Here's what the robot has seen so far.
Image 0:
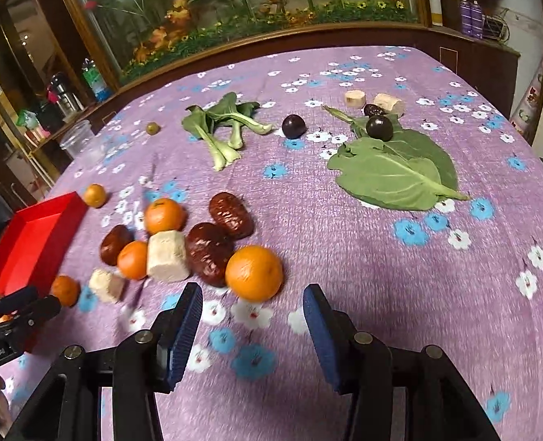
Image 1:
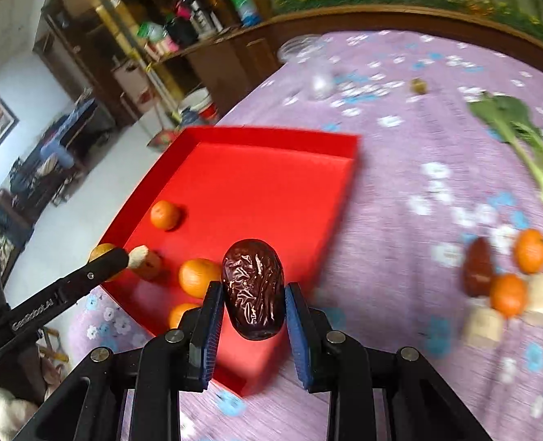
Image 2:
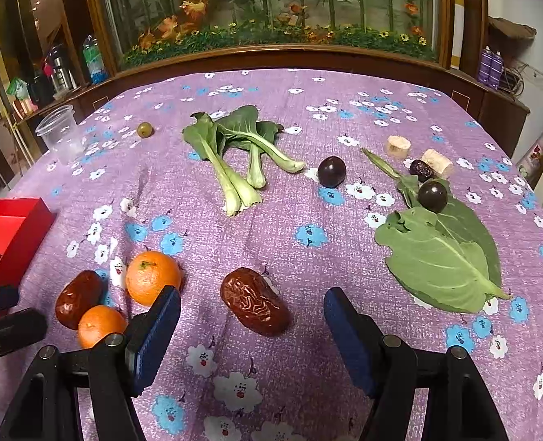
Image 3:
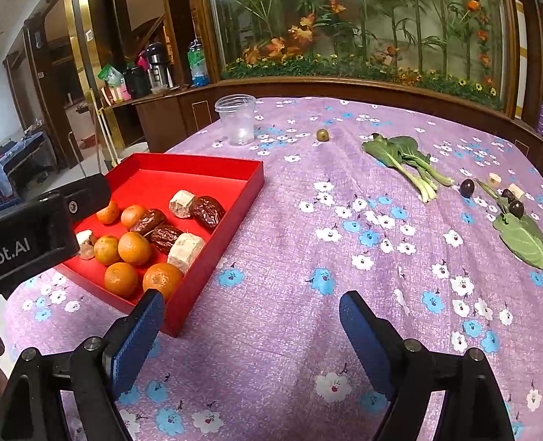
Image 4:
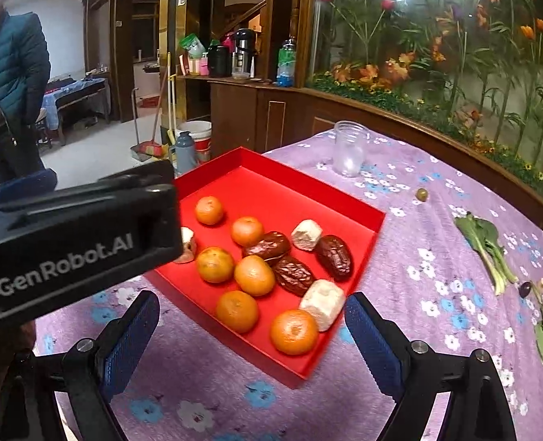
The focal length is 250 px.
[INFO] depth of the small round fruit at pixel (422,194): 40.8cm
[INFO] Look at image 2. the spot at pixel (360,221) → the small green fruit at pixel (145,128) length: 31.2cm
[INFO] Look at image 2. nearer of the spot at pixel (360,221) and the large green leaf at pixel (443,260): the large green leaf at pixel (443,260)
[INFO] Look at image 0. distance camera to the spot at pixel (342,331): 8.0cm
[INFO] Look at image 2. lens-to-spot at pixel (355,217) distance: 19.5cm
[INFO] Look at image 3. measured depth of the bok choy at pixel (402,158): 36.5cm
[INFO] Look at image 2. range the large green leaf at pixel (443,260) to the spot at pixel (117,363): 19.8cm
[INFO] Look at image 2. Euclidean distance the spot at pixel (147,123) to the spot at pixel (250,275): 30.1cm
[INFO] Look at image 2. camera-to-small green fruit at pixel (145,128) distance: 31.5cm
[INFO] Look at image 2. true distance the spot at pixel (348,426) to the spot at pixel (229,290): 10.3cm
